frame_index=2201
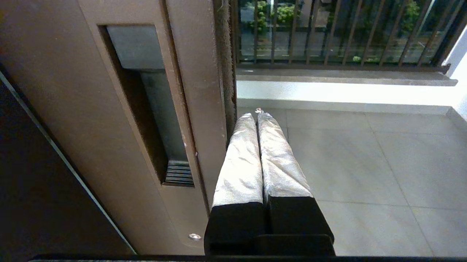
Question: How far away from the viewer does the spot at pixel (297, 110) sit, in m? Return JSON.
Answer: {"estimate_m": 1.83}

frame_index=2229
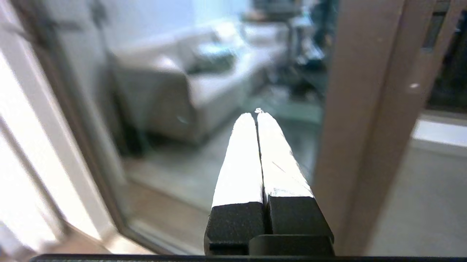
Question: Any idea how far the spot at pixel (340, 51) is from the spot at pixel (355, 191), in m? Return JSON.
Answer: {"estimate_m": 0.29}

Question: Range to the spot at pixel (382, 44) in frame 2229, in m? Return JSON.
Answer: {"estimate_m": 0.32}

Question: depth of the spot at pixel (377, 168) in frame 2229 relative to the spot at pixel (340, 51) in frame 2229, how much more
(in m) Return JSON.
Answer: {"estimate_m": 0.11}

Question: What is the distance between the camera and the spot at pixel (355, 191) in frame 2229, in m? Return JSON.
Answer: {"estimate_m": 0.48}

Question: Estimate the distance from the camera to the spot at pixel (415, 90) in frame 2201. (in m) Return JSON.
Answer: {"estimate_m": 1.75}

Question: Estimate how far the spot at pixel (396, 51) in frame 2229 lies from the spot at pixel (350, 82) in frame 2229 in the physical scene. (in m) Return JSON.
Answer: {"estimate_m": 0.07}

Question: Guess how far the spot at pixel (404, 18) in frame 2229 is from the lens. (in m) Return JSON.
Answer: {"estimate_m": 0.31}

